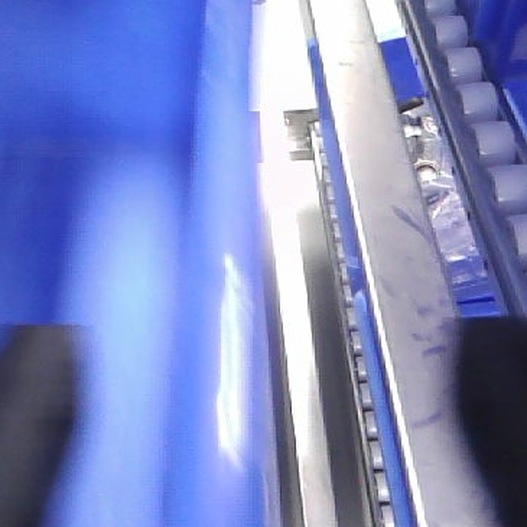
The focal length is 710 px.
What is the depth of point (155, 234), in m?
0.364
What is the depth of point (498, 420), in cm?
9.7
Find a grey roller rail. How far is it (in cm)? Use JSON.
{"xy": [412, 303], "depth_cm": 33.0}
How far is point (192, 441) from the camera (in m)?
0.155
